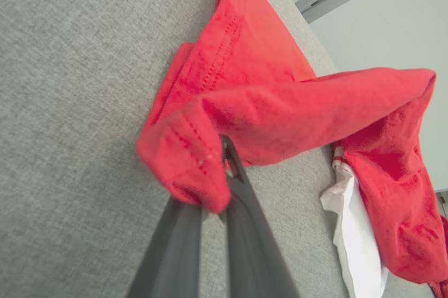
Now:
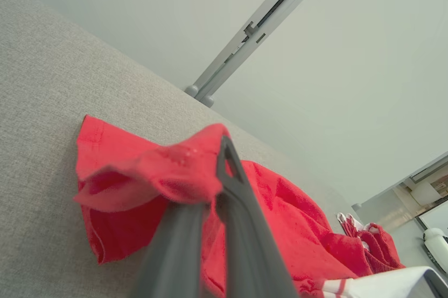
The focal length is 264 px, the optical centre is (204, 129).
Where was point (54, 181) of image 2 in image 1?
[193, 27]
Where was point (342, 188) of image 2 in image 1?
hidden
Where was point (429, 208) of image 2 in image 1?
out of view
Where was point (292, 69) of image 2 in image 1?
[404, 25]
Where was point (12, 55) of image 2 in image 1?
out of view
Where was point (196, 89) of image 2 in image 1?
hidden
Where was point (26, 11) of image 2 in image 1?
out of view
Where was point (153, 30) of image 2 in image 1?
out of view
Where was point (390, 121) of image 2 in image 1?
out of view
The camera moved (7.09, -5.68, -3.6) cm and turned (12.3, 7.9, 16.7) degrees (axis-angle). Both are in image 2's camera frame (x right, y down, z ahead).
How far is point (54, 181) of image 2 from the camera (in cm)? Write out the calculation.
In image 1: (193, 27)
Lens distortion: small
With the camera's turn undone = (193, 27) rotated by (-12.3, -7.9, -16.7) degrees = (138, 98)
Parallax in x = 138 - 54 = 84 px
Pixels from centre = 138 - 204 = -66 px
Depth = (focal length * move right - pixels from centre * move ahead) / parallax = (264 * 7.09 - (-66) * (-3.6)) / 84 = (1871.76 - 237.6) / 84 = 1634.16 / 84 = 19.5 cm
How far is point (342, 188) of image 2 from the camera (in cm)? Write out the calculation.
In image 1: hidden, so can't triangulate
Depth ≈ 120.9 cm
